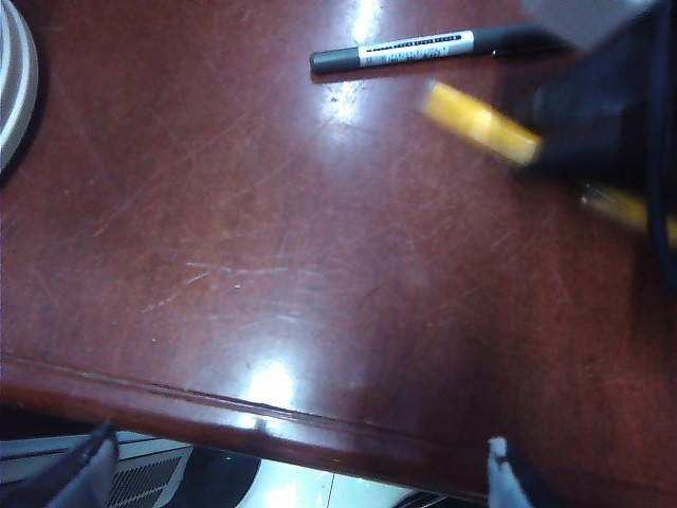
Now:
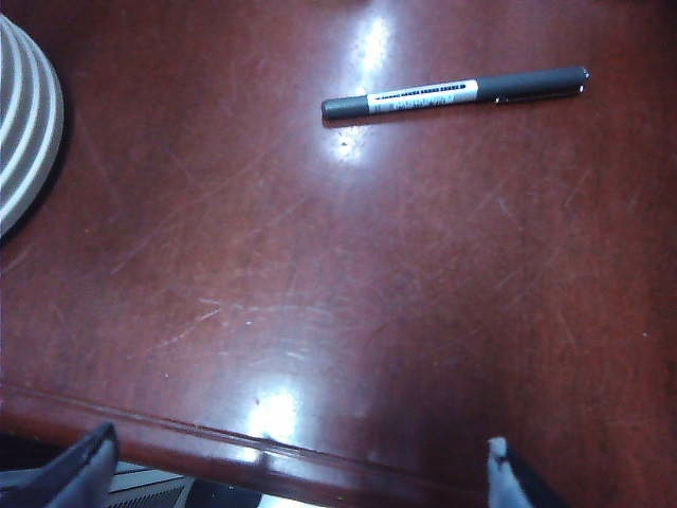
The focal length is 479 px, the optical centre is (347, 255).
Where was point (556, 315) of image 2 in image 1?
[554, 274]
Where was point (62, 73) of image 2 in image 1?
[36, 28]
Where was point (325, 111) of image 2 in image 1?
[313, 65]
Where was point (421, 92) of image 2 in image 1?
[414, 44]
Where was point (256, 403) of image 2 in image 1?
[247, 367]
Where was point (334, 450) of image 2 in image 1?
[328, 412]
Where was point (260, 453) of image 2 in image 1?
[253, 417]
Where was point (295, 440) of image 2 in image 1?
[287, 403]
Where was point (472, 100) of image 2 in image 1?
[468, 52]
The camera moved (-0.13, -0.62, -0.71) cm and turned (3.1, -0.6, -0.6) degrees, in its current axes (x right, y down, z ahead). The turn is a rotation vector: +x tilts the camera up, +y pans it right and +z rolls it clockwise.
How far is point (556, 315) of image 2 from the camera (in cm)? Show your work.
Match in image 1: (554, 274)
Lens distortion: small
Without the rotation = (554, 274) rotated by (-3.1, 0.6, 0.6) degrees = (560, 302)
Disparity in y = 302 - 315 = -13 px
Pixels from centre = 302 - 255 = 47 px
Depth = (focal length * move down - pixels from centre * move ahead) / disparity = (479 * (-0.62) - 47 * (-0.71)) / (-13) = (-296.98 - (-33.37)) / (-13) = -263.61 / (-13) = 20.3 cm
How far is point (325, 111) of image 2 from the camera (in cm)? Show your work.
Match in image 1: (313, 65)
Lens distortion: small
Without the rotation = (313, 65) rotated by (-3.1, 0.6, 0.6) degrees = (320, 94)
Disparity in y = 94 - 111 = -17 px
Pixels from centre = 94 - 255 = -161 px
Depth = (focal length * move down - pixels from centre * move ahead) / disparity = (479 * (-0.62) - (-161) * (-0.71)) / (-17) = (-296.98 - 114.31) / (-17) = -411.29 / (-17) = 24.2 cm
